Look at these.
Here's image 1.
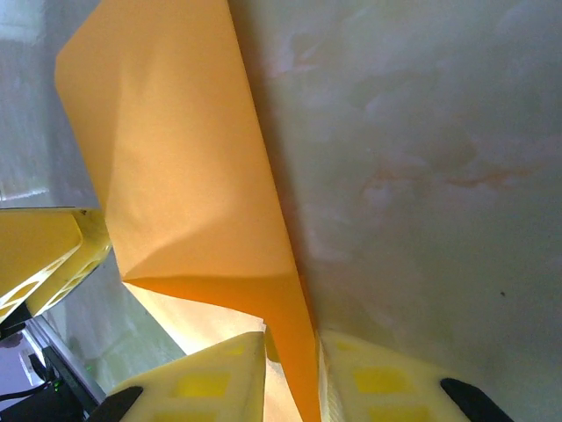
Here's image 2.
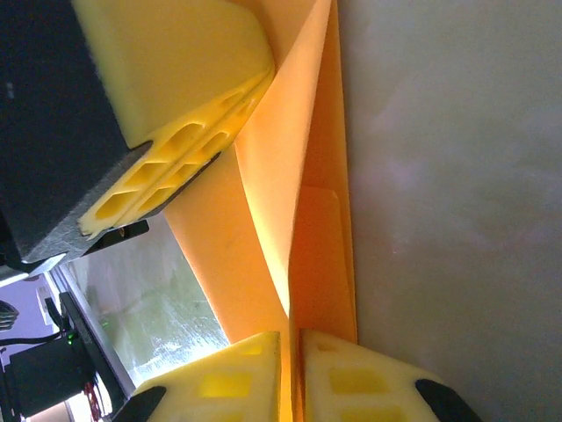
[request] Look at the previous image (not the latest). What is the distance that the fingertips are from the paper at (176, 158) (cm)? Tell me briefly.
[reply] About 7.0 centimeters straight-line.
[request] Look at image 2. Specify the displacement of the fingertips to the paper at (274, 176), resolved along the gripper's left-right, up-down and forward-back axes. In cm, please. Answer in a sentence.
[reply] Shift 0.4 centimeters to the left, 4.3 centimeters up and 1.6 centimeters forward.
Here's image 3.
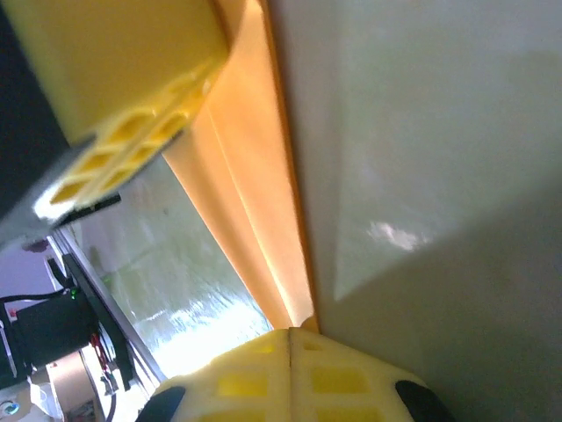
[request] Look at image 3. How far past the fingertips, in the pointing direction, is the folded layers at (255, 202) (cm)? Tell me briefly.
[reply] Something like 1.4 centimeters.
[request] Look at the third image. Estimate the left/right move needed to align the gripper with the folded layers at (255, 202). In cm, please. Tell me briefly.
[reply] 0.9 centimeters to the left or so.
